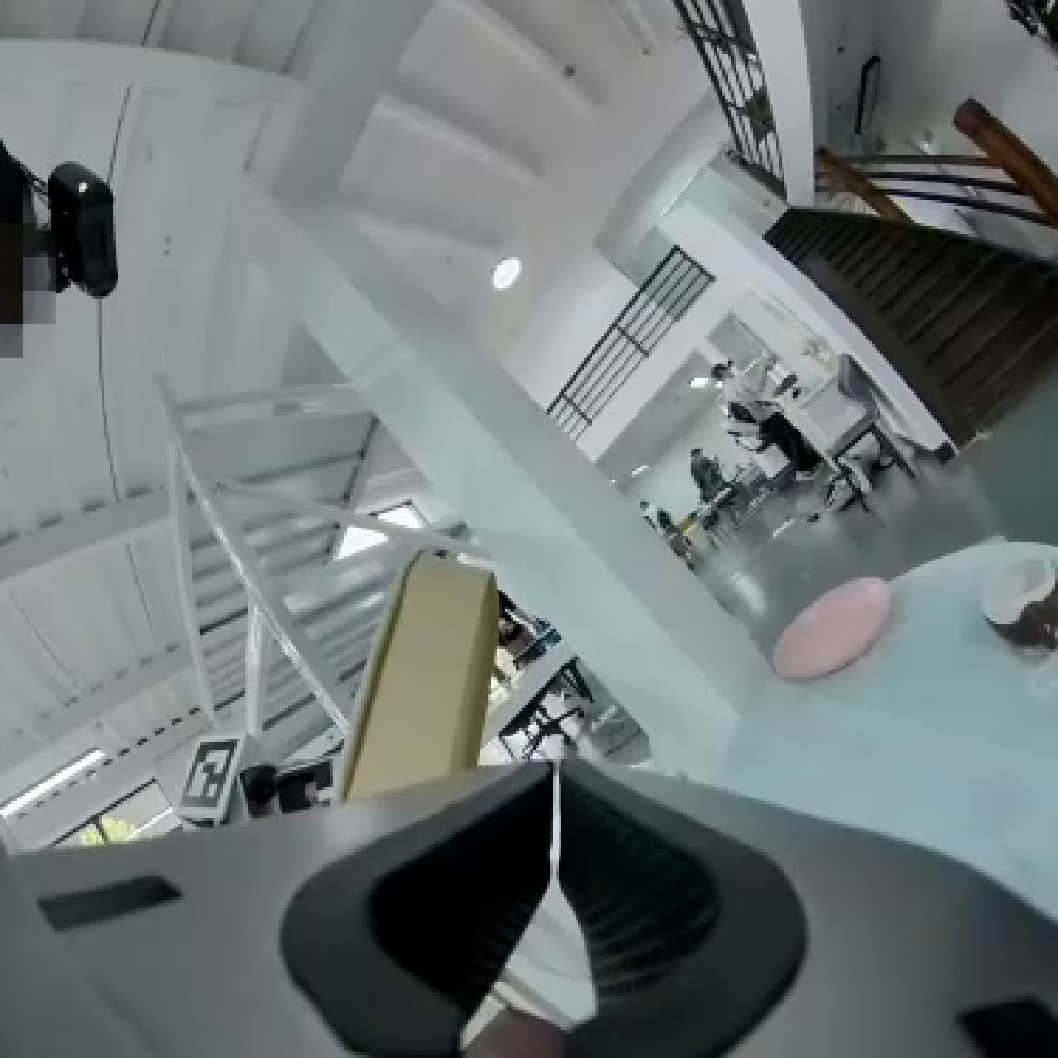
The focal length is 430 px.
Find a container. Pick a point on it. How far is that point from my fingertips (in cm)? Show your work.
Where the fingertips would meet: at (525, 743), depth ≈ 10.7 cm
Container: at (424, 661), depth ≈ 18.9 cm
Forward = object depth - fingertip depth = 18.9 - 10.7 = 8.2 cm
Right of the fingertips ≈ -5.2 cm
Down from the fingertips ≈ 0.2 cm
Distance = √(forward² + right² + down²) = √(8.2² + (-5.2)² + 0.2²) = 9.7 cm
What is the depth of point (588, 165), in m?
5.07
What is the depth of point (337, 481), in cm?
130.3
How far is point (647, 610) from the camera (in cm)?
78.2
